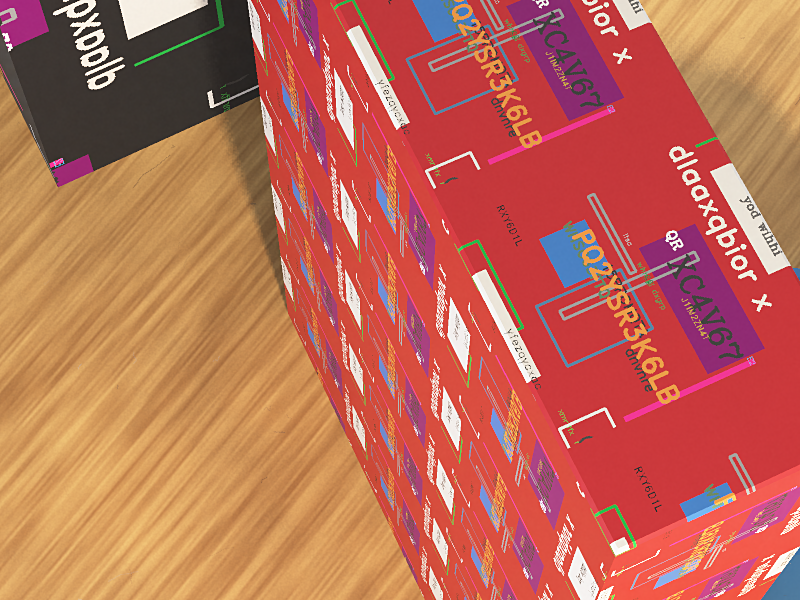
foreground pick, point [422, 82] vs point [449, 551]:
point [422, 82]
foreground pick, point [565, 568] vs point [475, 536]:
point [565, 568]
foreground pick, point [387, 337] vs point [678, 370]:
point [678, 370]
point [750, 539] depth:
42 cm
